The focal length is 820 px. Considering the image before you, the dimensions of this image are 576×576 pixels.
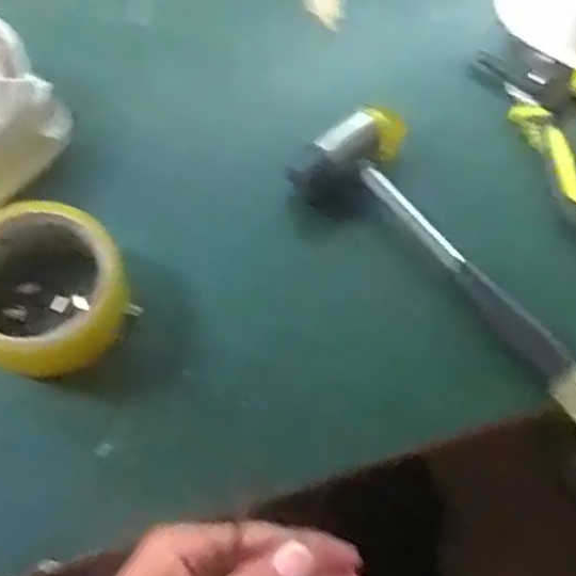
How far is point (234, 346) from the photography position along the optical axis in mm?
499

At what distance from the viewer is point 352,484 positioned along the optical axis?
0.46 metres

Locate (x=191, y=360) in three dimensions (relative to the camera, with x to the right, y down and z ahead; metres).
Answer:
(-0.058, 0.043, 0.493)

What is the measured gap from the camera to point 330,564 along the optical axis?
1.204 feet

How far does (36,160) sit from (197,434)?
8.33 inches

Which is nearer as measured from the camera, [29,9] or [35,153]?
[35,153]

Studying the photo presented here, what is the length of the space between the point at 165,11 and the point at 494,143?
0.26 meters

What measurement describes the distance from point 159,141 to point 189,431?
20.0cm

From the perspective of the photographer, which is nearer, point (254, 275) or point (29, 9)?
point (254, 275)

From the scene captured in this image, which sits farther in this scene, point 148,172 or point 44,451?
point 148,172

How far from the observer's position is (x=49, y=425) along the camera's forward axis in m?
0.48

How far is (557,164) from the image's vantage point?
52.7cm

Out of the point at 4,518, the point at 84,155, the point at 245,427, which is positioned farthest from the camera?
the point at 84,155

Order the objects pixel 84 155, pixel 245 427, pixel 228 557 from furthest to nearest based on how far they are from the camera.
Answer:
1. pixel 84 155
2. pixel 245 427
3. pixel 228 557

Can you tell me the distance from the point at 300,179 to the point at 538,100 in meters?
0.17

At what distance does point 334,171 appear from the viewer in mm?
518

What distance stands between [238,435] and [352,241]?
14.1 cm

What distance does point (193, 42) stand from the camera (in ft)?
1.95

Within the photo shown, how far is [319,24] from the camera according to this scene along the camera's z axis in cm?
60.0

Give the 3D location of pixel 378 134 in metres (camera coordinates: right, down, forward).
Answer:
(0.057, -0.096, 0.519)

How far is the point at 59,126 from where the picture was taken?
1.794 feet

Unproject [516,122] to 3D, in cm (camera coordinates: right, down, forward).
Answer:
(15.1, -10.9, 54.3)

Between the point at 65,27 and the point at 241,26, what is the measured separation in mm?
127
